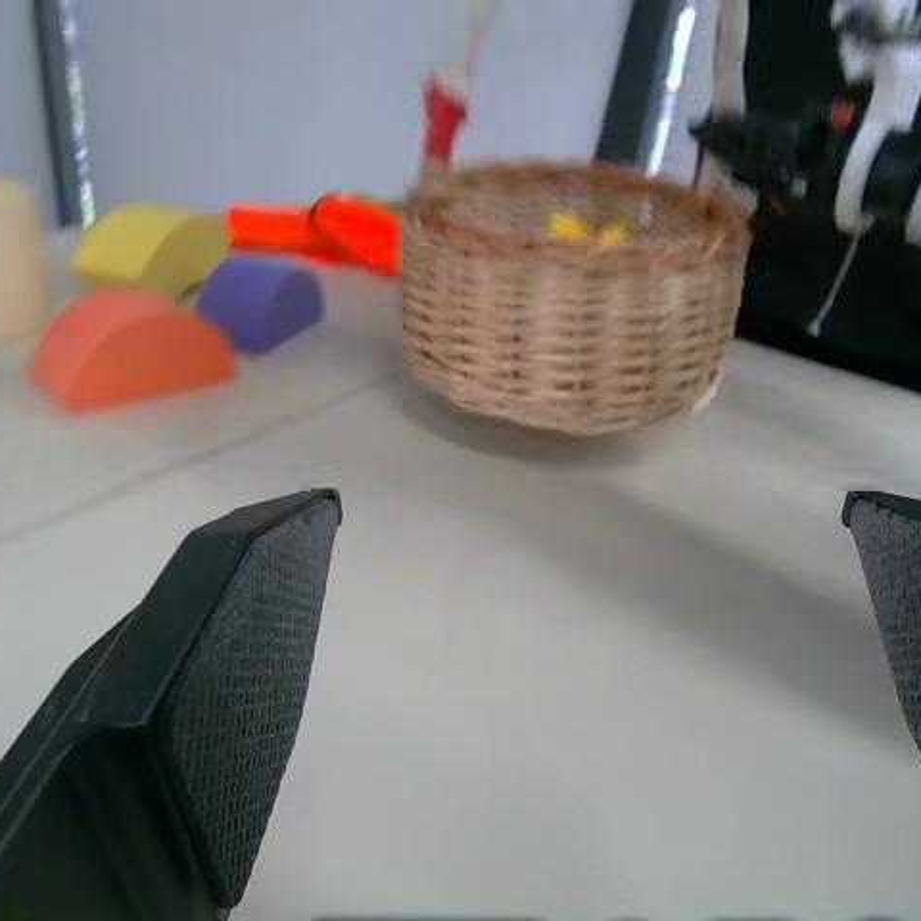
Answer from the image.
Measure the width of the basket from the image. Report lengths in centimeters. A rough figure will do. Tell me briefly. I'd put it at 18 cm.
